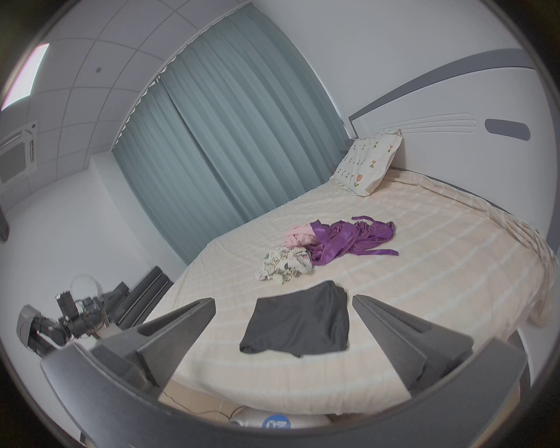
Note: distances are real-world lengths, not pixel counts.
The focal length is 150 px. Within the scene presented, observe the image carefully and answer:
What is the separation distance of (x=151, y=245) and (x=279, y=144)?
2635 millimetres

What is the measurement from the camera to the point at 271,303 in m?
0.480

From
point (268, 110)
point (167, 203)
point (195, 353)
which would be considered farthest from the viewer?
point (167, 203)

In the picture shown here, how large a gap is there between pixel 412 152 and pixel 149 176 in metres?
3.084

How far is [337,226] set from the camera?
0.605 metres

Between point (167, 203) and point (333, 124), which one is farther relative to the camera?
point (167, 203)

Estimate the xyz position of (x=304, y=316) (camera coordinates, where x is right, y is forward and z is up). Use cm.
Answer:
(6.6, 36.1, -24.1)

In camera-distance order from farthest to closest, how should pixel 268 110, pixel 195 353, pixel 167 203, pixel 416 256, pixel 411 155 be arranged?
1. pixel 167 203
2. pixel 268 110
3. pixel 411 155
4. pixel 195 353
5. pixel 416 256

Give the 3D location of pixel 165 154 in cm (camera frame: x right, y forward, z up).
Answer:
(-163.3, 172.3, 99.6)

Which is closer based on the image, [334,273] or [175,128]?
[334,273]

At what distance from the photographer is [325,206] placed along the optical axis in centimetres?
93.4

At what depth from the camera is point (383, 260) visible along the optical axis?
0.399 metres

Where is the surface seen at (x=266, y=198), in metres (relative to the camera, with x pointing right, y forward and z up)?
(-0.160, 1.866, 0.325)

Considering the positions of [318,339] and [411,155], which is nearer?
[318,339]

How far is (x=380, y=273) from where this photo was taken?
0.372m

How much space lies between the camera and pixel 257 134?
60.41 inches

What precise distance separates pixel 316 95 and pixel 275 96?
0.443 m

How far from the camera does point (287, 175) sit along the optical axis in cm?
171.0

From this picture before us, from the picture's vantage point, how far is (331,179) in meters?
1.349

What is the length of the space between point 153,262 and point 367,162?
318.3cm

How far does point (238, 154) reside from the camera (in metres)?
1.657

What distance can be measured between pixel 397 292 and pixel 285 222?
849 mm

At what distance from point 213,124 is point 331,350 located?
6.971 feet
